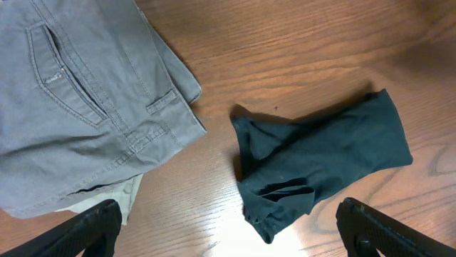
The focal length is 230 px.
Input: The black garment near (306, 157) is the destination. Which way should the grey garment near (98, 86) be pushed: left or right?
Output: right
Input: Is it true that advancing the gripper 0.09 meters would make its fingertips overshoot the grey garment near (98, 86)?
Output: No.
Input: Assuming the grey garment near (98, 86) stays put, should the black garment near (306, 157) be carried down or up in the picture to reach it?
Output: up
